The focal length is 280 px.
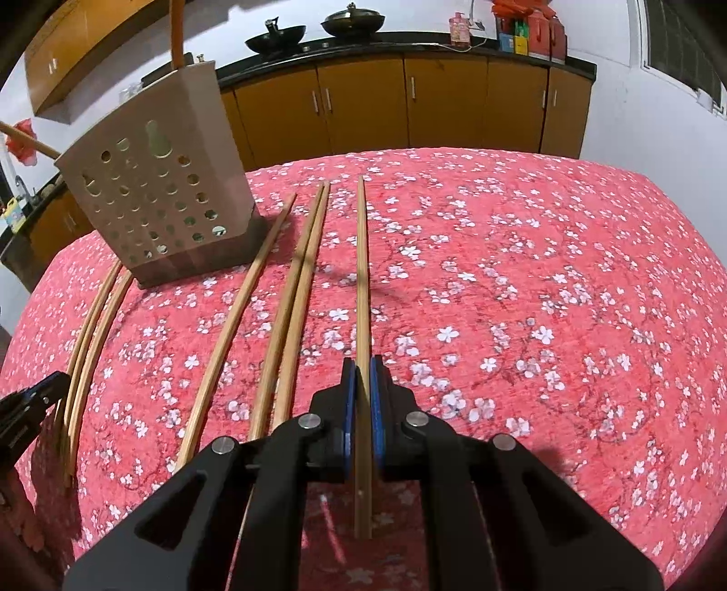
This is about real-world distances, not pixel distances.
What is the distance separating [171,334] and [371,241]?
0.497ft

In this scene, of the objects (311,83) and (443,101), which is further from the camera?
(443,101)

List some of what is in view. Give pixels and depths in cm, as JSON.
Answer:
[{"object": "beige perforated utensil holder", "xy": [154, 200], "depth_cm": 13.8}]

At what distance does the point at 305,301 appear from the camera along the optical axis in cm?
15.9

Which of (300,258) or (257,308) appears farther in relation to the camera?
(300,258)

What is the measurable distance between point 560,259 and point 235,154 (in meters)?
0.24

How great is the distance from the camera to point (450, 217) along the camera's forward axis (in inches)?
7.91

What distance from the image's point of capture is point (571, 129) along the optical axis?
107.9 centimetres

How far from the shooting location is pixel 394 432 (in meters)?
0.07

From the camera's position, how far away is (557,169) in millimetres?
259

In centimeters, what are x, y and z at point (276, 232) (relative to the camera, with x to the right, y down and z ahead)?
(-6.7, -4.9, 20.7)

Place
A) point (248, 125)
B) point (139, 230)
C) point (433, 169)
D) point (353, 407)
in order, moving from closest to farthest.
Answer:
point (353, 407) → point (139, 230) → point (433, 169) → point (248, 125)

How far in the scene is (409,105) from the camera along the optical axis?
1049 millimetres

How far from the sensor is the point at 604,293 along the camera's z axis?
0.452 feet

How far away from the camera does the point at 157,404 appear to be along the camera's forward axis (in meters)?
0.12

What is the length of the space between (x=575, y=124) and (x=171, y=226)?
74.74 inches

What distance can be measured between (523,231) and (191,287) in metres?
0.26

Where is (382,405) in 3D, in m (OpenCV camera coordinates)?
(0.006, 0.033, 0.081)
